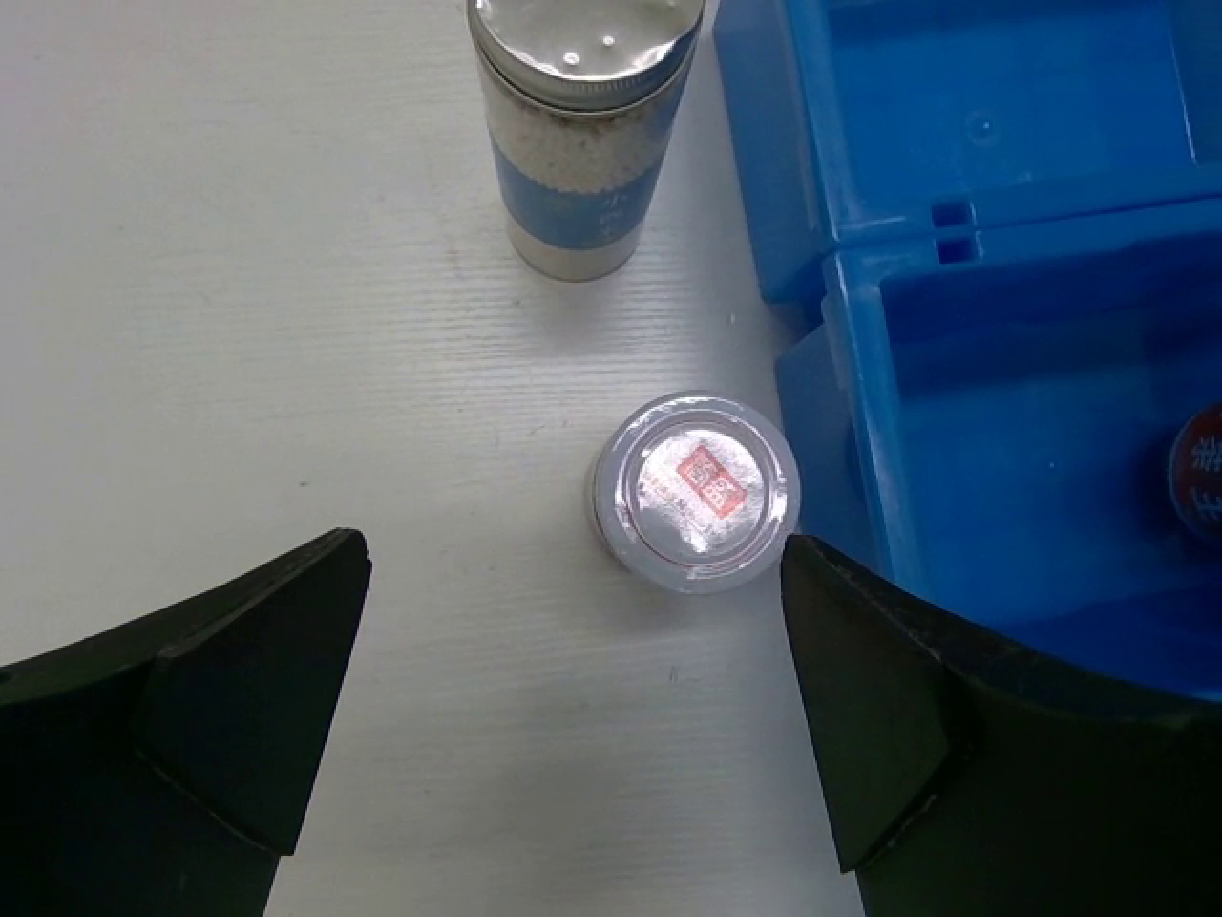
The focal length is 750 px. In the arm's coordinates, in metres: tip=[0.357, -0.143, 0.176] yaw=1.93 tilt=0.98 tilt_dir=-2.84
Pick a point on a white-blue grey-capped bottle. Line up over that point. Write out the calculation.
White-blue grey-capped bottle: at (583, 77)
Going straight down, the gripper lands at: (553, 543)
Gap right in the picture ≈ 0.003 m
Gap up in the picture ≈ 0.108 m
Picture right, in the arm's axes = (cos(yaw), sin(yaw)) = (cos(1.93), sin(1.93)) = (-0.352, 0.936)
Picture up, in the arm's axes = (-sin(yaw), cos(yaw)) = (-0.936, -0.352)
Move = gap right * picture right + gap up * picture up = 0.003 * (-0.352, 0.936) + 0.108 * (-0.936, -0.352) = (-0.102, -0.035) m
Target = tip + move = (0.357, -0.143) + (-0.102, -0.035) = (0.255, -0.178) m
Length of the move = sqrt((-0.102)^2 + (-0.035)^2) = 0.108 m
Lined up to begin with (within 0.02 m)? 0.108 >= 0.02, so no
